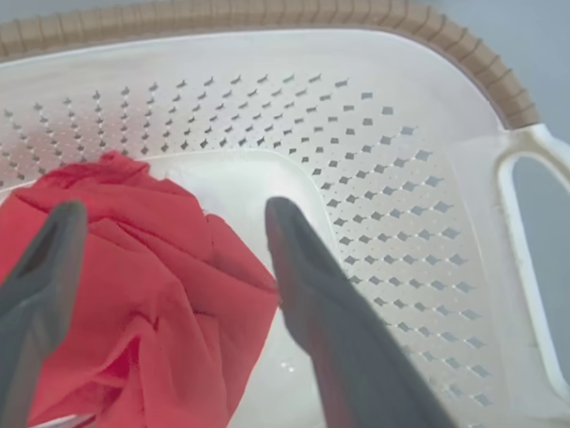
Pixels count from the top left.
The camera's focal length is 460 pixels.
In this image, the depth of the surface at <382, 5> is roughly 190 mm.
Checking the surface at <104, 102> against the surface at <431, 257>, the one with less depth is the surface at <104, 102>.
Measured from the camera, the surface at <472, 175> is 246 mm away.
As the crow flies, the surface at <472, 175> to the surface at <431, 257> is 58 mm.
